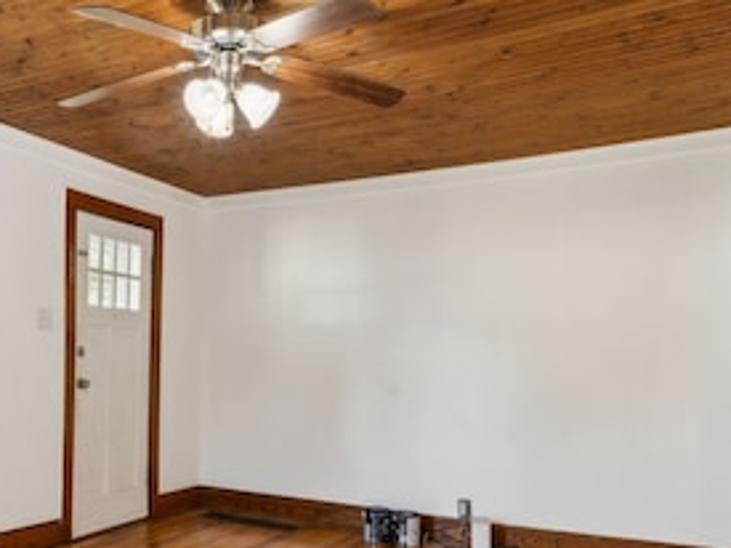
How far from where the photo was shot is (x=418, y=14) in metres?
3.40

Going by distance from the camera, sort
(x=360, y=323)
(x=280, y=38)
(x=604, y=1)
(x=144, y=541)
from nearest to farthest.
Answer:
(x=280, y=38)
(x=604, y=1)
(x=144, y=541)
(x=360, y=323)

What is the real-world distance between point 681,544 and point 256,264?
3505 mm

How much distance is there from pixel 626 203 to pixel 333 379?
227 cm

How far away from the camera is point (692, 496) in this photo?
5200mm

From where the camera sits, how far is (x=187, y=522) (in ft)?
18.8

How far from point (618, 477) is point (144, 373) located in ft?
10.9

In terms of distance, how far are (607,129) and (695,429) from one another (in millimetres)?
1862

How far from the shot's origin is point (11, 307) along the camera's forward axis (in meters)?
4.54

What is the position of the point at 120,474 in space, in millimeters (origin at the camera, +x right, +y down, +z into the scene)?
(-1801, 1488, 5509)

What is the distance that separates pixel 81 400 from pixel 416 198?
9.24ft

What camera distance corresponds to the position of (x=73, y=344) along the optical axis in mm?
5047

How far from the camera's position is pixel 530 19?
3536mm

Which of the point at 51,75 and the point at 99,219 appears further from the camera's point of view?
the point at 99,219

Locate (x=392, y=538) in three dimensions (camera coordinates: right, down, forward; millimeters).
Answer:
(166, 1852, 5539)

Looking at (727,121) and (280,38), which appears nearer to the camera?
(280,38)

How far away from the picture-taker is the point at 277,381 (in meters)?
6.31

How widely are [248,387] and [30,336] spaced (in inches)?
84.4

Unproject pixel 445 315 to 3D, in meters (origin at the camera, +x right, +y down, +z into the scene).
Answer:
(0.51, 0.31, 5.86)

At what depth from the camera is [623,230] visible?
18.2 ft

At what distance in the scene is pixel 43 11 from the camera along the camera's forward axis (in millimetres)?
3106

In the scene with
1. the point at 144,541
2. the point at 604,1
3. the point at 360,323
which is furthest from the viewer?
the point at 360,323

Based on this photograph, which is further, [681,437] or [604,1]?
[681,437]
